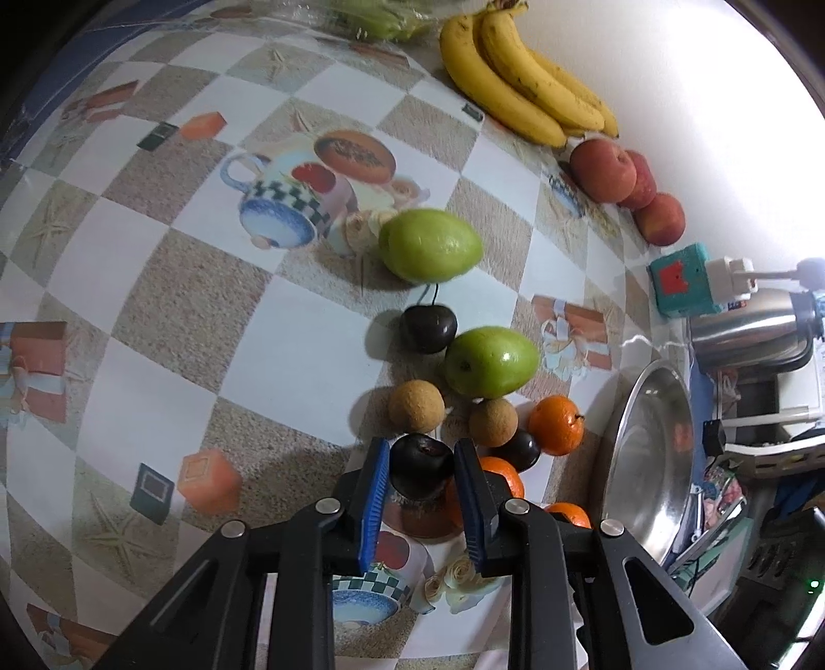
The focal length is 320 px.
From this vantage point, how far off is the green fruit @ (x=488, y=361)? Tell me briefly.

The camera sees the green fruit @ (x=488, y=361) at a depth of 14.0 cm.

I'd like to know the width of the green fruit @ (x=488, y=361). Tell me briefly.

In reality, the green fruit @ (x=488, y=361) is 3.4 cm wide.

